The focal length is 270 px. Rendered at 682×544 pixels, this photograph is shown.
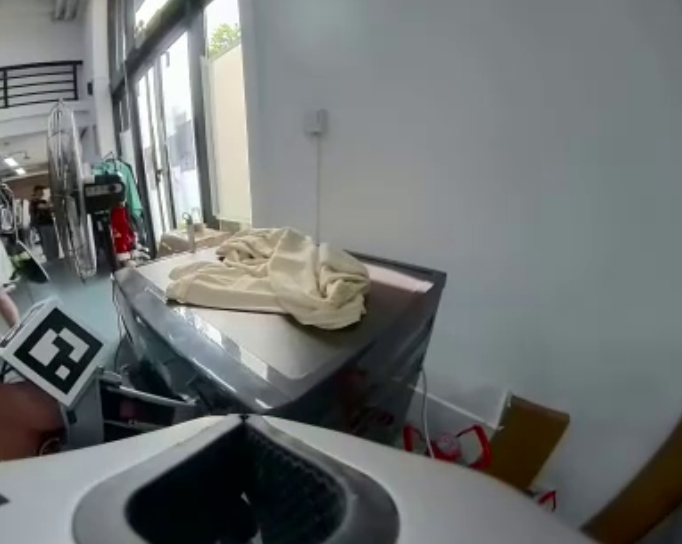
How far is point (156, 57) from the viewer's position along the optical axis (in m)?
1.795

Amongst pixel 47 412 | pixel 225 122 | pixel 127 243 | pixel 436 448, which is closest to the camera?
pixel 47 412

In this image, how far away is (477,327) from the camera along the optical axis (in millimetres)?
835

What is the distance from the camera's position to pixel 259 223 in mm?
1234

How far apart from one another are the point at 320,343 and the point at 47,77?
5747 mm

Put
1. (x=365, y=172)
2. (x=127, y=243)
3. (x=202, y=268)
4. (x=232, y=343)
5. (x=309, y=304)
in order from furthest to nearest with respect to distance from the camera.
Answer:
(x=127, y=243) > (x=365, y=172) > (x=202, y=268) > (x=309, y=304) > (x=232, y=343)

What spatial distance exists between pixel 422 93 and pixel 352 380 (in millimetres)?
799

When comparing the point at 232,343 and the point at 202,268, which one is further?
the point at 202,268

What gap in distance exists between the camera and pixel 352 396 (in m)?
0.318

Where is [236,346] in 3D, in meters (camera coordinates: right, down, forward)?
(-0.116, 0.088, 0.286)

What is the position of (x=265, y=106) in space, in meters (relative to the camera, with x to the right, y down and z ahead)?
(-0.282, -0.714, 1.019)

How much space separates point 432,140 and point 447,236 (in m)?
0.277

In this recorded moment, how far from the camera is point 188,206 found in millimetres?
2166

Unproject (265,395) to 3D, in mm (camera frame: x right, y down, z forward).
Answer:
(-63, 112, 222)

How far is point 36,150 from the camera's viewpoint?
2.605 m

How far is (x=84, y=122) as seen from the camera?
265.0 centimetres

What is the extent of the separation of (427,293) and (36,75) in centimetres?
582.6

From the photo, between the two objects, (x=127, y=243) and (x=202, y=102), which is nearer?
(x=202, y=102)

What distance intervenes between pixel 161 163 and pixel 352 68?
7.548 feet

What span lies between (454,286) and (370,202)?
0.374 m

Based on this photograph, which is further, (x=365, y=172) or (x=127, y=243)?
(x=127, y=243)

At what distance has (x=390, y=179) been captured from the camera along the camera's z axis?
2.833 ft

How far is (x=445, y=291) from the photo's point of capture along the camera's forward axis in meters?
0.865
